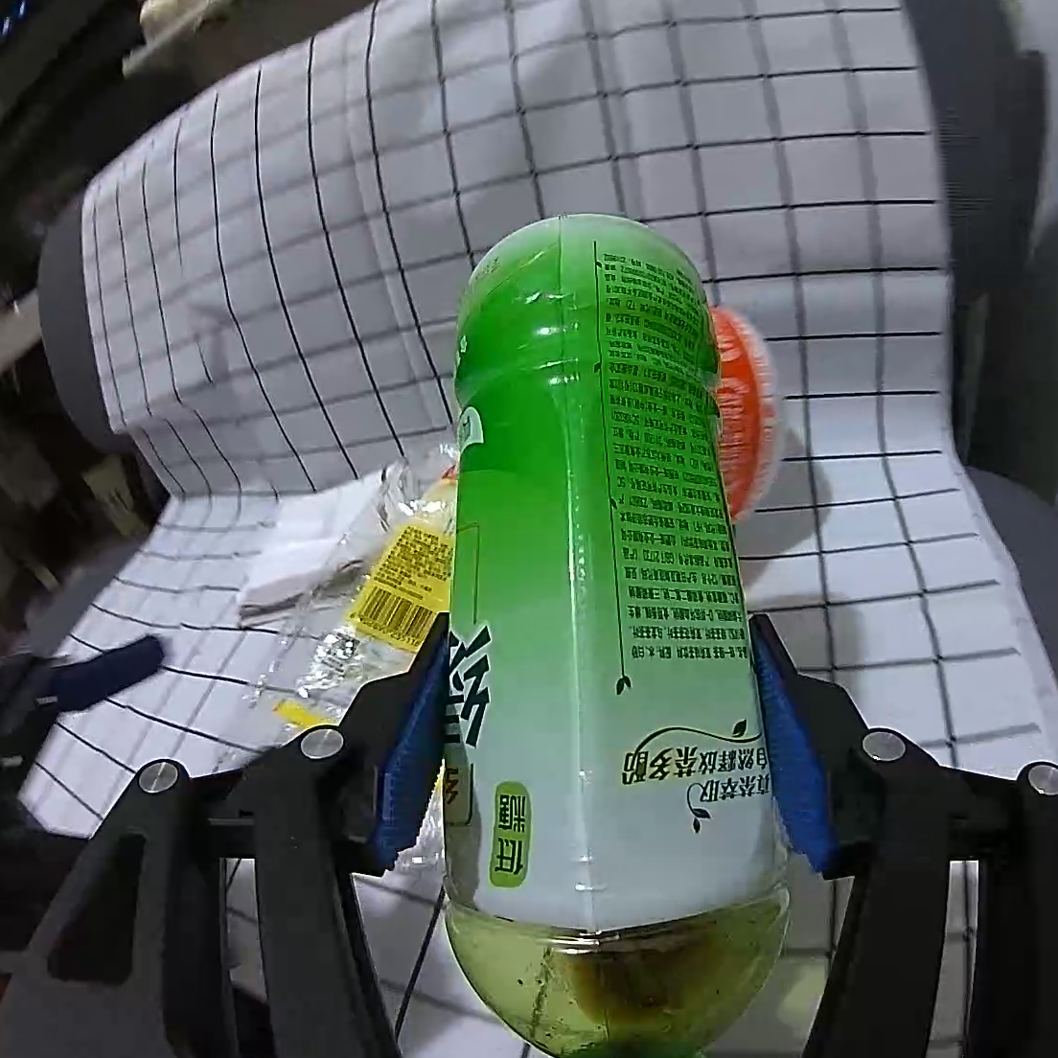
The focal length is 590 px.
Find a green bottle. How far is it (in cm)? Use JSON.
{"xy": [612, 842], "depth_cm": 7.1}
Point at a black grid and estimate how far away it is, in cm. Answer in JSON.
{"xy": [714, 81], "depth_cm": 26.7}
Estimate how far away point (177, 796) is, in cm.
5.6
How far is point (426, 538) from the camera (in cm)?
30.4
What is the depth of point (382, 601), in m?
0.277
